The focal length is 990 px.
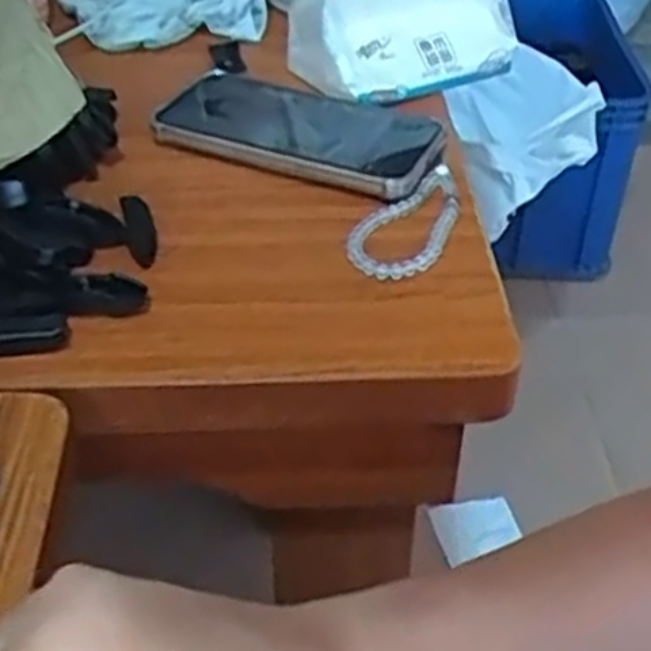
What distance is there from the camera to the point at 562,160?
923 millimetres

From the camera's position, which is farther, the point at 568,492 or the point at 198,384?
the point at 568,492

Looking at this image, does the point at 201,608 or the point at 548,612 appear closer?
the point at 201,608

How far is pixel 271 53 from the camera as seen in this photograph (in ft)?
2.211

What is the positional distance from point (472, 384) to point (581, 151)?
55.2 cm

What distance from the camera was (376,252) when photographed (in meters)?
0.522

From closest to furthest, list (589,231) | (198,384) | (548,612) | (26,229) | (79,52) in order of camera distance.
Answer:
(548,612), (198,384), (26,229), (79,52), (589,231)

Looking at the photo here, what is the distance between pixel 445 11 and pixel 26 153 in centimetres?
29.2

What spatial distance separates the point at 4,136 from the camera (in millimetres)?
486

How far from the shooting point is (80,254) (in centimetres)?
49.3

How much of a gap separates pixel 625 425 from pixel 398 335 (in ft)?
3.626

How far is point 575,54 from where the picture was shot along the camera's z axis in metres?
1.487

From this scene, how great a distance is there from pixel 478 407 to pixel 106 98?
0.307 metres

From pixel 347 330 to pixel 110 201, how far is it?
0.515 feet

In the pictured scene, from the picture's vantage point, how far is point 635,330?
1.502 m

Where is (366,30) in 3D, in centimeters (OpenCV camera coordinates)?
(2.6, -18.9, 62.4)

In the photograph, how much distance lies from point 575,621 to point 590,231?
1.131 meters

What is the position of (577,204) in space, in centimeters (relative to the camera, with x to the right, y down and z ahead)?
(33.8, -16.3, 131.1)

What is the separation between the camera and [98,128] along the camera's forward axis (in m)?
0.550

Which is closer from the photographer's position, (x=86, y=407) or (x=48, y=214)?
(x=86, y=407)

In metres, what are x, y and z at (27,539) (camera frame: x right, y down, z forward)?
(-0.111, 0.080, 0.374)

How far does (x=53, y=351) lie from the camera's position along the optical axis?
0.451m

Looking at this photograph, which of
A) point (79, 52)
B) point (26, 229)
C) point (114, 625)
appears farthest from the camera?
point (79, 52)
